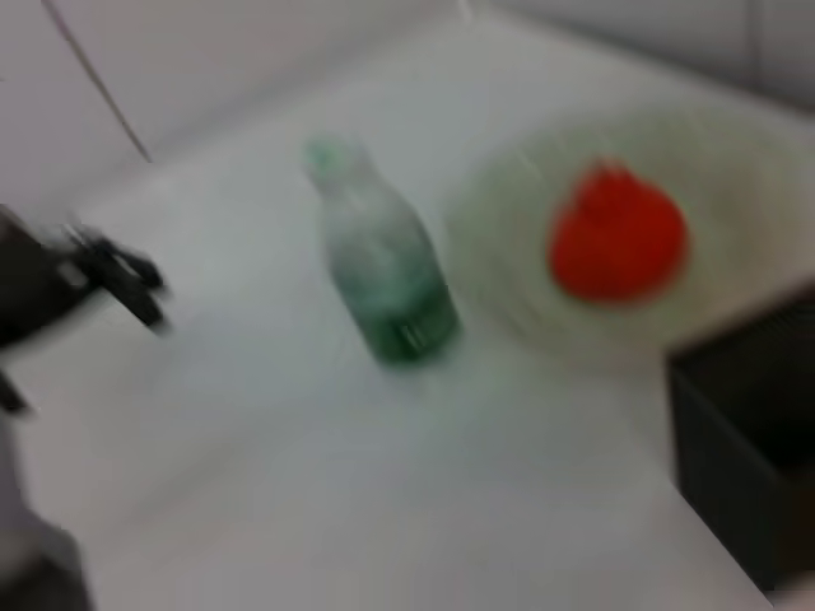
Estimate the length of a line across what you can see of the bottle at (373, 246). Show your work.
True size ≈ 5.8 cm
Endpoints: (328, 265), (423, 227)
Size in the image = √((423 - 328)² + (265 - 227)²) = 102 px
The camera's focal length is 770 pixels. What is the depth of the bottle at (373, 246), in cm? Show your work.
Depth = focal length · true size / size in the image = 770 · 5.8 / 102 = 43.8 cm
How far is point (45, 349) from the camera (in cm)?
63.6
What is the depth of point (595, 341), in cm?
46.8
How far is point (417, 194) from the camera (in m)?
0.642
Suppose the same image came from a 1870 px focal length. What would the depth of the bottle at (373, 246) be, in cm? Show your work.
Depth = focal length · true size / size in the image = 1870 · 5.8 / 102 = 106.3 cm
